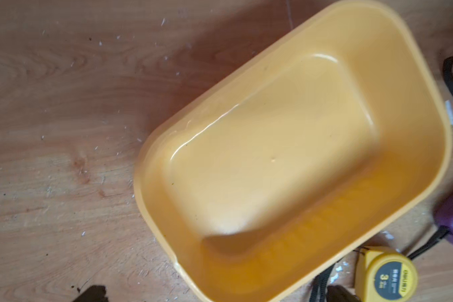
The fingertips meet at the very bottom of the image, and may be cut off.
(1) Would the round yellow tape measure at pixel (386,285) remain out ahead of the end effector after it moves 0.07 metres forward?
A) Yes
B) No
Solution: A
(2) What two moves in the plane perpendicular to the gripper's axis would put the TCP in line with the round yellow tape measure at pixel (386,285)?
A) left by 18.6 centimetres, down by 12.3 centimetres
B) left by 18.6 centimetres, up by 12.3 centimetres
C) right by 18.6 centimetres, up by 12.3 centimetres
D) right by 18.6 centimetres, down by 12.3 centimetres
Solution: D
